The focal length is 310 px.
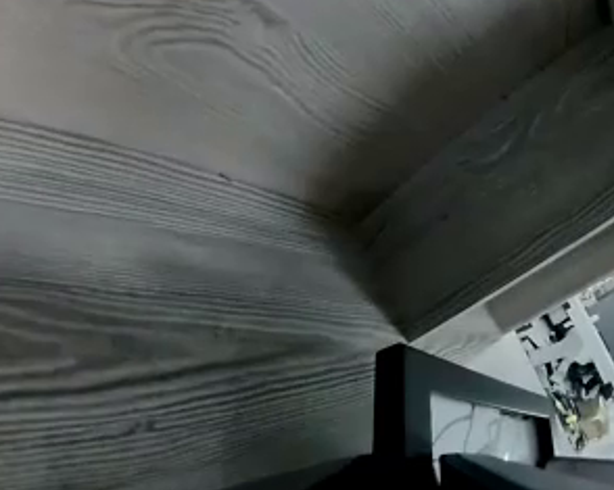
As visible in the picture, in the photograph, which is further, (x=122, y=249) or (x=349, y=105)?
(x=349, y=105)

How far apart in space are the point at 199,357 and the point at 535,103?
0.248m

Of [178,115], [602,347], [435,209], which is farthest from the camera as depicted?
[602,347]

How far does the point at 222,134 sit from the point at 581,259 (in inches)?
16.40

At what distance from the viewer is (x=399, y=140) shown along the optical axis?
220mm

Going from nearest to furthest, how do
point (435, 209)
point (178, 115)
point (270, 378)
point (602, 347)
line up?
point (270, 378) < point (178, 115) < point (435, 209) < point (602, 347)

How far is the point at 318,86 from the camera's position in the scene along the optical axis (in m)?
0.182

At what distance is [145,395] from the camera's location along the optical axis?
0.109m

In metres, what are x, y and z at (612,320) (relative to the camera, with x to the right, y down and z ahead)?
(2.081, 0.452, 1.460)

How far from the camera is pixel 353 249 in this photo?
259 millimetres

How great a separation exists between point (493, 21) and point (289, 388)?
23.9cm

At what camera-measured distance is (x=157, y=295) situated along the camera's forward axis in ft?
0.457

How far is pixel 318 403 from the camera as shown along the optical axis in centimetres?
14.8

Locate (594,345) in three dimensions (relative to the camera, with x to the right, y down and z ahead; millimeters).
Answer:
(1950, 643, 1496)

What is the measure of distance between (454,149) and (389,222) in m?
0.077

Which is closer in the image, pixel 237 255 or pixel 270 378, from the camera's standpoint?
pixel 270 378

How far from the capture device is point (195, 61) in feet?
0.516

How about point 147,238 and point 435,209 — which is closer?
point 147,238

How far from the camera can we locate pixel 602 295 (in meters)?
1.573

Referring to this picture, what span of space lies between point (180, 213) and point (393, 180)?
0.516 ft

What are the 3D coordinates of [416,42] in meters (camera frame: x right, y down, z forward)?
(0.056, -0.121, 0.166)

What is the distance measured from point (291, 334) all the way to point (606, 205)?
0.625ft

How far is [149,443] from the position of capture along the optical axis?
3.86 inches
